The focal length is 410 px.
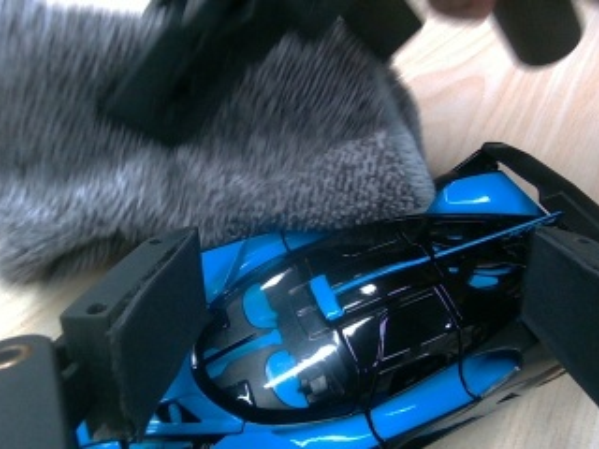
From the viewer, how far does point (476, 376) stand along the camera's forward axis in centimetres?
9.3

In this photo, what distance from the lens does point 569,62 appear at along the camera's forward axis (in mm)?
248

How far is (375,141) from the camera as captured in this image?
11.8 cm

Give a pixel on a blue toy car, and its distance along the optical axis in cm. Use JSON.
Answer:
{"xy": [367, 345], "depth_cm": 9.3}

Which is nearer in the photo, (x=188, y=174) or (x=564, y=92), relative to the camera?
(x=188, y=174)

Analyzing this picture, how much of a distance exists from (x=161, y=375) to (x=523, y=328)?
0.265 feet

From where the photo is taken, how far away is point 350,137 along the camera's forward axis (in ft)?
0.383

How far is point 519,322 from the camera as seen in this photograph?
0.310ft

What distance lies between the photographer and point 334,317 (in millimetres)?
97

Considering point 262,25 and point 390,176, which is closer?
point 262,25

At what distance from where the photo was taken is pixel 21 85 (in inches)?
4.35

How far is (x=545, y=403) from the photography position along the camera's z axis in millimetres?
111

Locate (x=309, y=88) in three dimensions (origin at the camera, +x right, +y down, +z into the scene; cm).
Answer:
(0.3, -3.6, 10.9)

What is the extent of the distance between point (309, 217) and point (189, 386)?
5.6 cm

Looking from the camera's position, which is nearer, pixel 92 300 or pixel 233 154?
pixel 92 300

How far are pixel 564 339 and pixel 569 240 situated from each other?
19 mm

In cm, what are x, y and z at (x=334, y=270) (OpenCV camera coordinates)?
(0.9, 1.2, 10.5)

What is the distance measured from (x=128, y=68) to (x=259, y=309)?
72 mm
